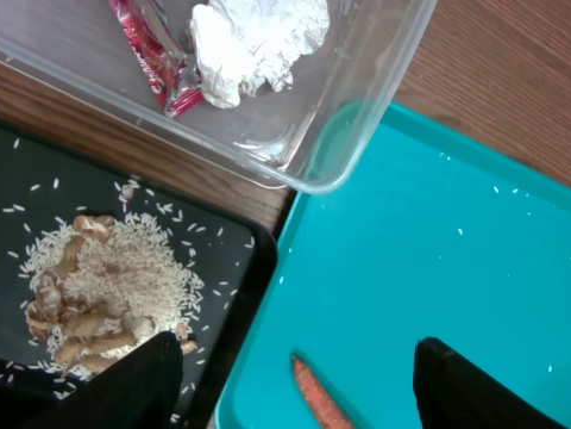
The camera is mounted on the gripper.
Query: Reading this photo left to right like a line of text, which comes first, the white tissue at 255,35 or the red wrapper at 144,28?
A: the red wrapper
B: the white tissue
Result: A
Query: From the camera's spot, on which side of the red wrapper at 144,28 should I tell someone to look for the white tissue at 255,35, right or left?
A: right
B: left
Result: A
